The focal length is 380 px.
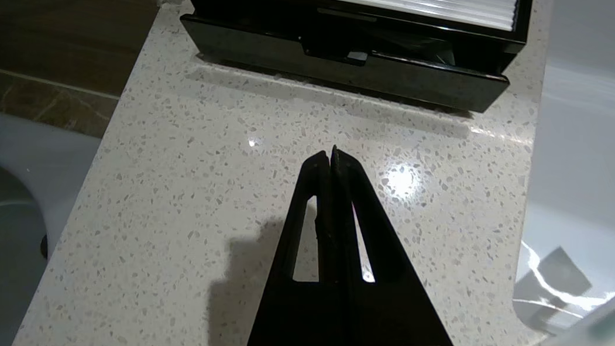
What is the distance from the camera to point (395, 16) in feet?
0.76

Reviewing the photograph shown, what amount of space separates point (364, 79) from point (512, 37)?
92 mm

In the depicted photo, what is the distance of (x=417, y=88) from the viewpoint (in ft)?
0.85

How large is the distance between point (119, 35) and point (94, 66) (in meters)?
0.13

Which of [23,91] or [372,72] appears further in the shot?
[23,91]

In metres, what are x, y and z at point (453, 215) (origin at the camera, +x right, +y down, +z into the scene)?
(0.100, 0.029, 0.263)

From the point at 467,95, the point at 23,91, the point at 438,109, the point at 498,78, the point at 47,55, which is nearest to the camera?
the point at 498,78

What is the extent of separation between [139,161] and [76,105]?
41.8cm

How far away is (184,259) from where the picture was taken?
264 mm

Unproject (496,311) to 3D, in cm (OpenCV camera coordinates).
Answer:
(12.1, 8.9, 24.3)

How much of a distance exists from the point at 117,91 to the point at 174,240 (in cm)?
41.3

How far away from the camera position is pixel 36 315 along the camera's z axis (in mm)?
260

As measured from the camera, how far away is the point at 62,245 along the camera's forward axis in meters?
0.27

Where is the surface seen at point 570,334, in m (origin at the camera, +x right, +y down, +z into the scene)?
(0.163, 0.100, 0.236)

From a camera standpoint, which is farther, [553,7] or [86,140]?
[86,140]

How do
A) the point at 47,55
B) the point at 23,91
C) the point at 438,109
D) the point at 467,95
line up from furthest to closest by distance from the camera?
the point at 23,91 → the point at 47,55 → the point at 438,109 → the point at 467,95

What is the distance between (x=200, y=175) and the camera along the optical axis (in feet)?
0.93

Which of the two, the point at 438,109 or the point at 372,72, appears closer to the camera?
the point at 372,72

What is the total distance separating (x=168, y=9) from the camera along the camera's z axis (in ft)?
1.08

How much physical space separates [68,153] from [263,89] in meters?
0.41

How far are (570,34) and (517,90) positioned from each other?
0.10 m

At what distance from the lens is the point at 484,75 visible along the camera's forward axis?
231mm

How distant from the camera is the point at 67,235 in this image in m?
0.28
